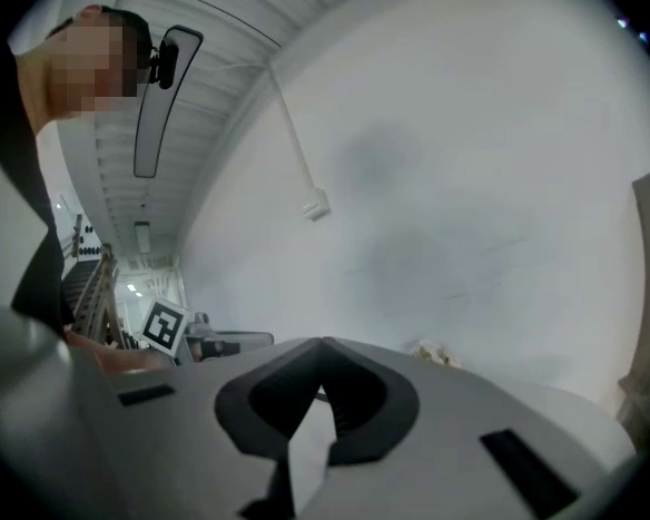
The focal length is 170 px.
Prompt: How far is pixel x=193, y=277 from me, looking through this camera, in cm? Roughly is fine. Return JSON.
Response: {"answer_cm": 185}

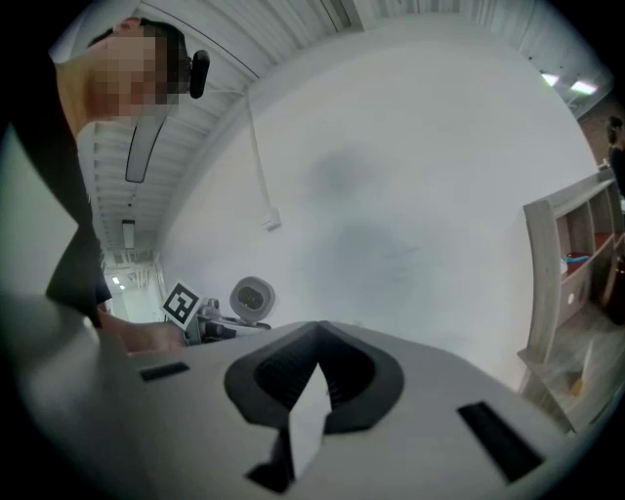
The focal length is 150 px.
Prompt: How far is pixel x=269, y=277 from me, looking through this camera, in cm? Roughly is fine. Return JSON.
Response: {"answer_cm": 74}

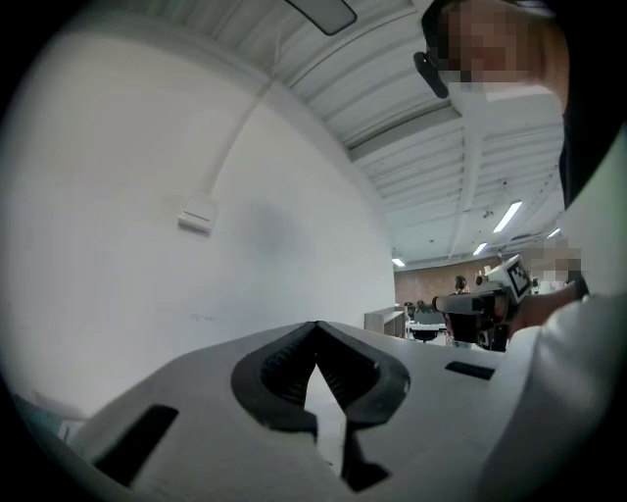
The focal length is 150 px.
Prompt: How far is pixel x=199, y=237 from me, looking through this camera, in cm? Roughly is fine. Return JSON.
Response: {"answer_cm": 34}

